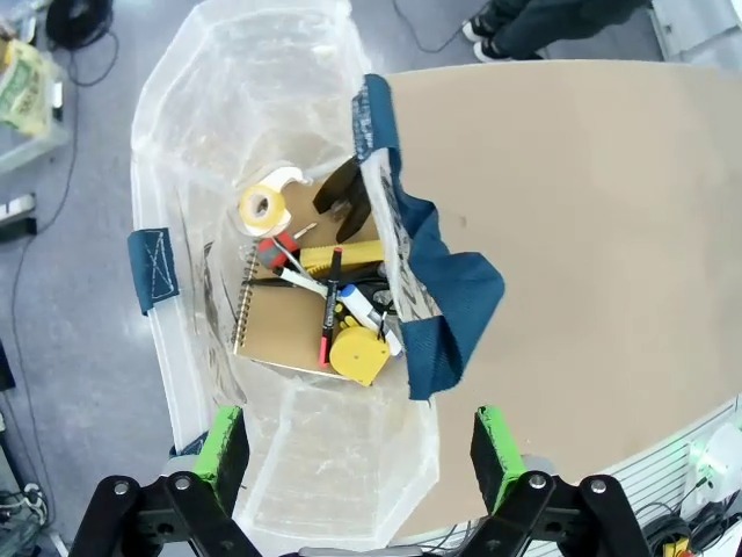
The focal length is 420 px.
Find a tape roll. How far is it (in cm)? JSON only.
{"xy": [256, 211], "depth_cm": 45.9}
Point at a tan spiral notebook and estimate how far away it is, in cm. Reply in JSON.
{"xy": [279, 319], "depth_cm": 45.2}
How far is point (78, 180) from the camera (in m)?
1.246
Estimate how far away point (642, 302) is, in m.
0.504
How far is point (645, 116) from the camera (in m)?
0.478
